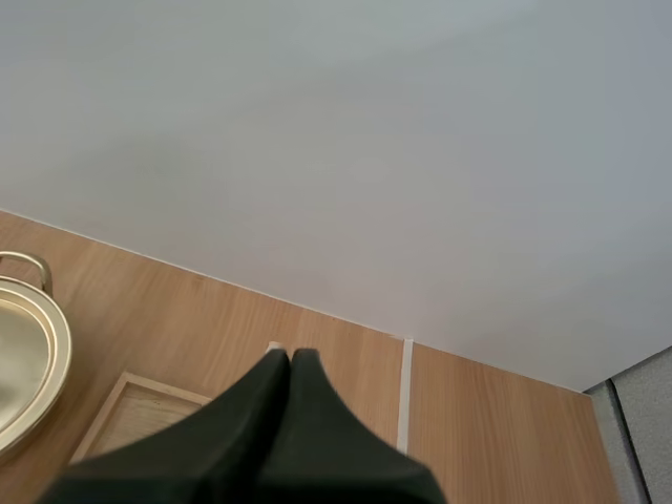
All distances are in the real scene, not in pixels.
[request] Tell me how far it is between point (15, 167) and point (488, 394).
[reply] approx. 60.2 centimetres
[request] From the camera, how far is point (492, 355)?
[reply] approx. 52.4 centimetres
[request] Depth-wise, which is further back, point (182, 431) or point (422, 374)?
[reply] point (422, 374)
